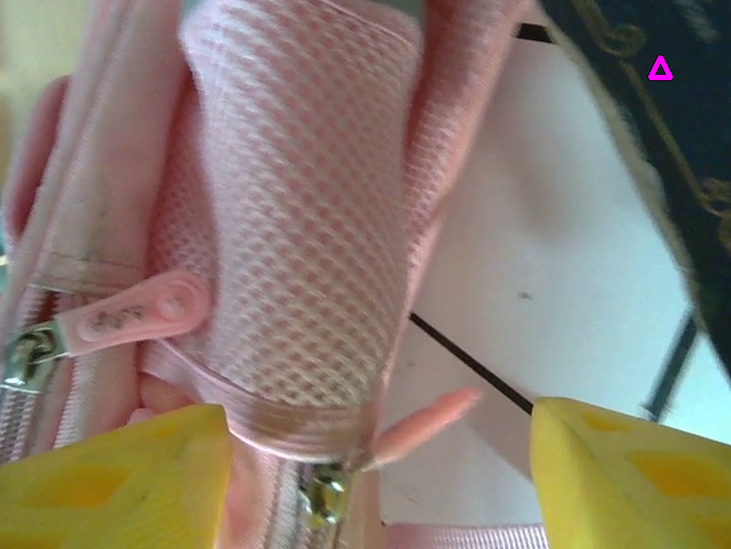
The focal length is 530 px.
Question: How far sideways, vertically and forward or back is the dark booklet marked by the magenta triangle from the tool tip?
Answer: 4.9 centimeters to the right, 5.7 centimeters up and 2.7 centimeters forward in the gripper frame.

